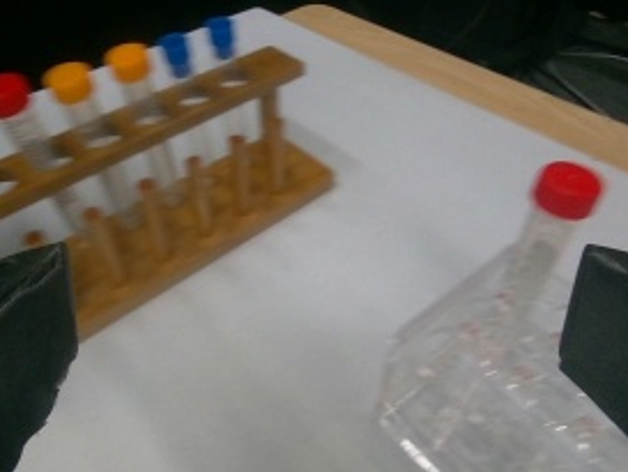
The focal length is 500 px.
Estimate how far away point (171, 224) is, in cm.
32.2
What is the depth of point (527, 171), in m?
0.37
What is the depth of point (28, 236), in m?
0.24
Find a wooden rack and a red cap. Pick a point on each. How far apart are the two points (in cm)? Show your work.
Wooden rack: at (129, 263), depth ≈ 30.1 cm
Red cap: at (569, 185), depth ≈ 16.9 cm
Offset across the image ≈ 18.8 cm
Depth offset = 30.1 - 16.9 = 13.2 cm
Distance = √(offset across the image² + depth offset²) = √(18.8² + 13.2²) = 23.0 cm
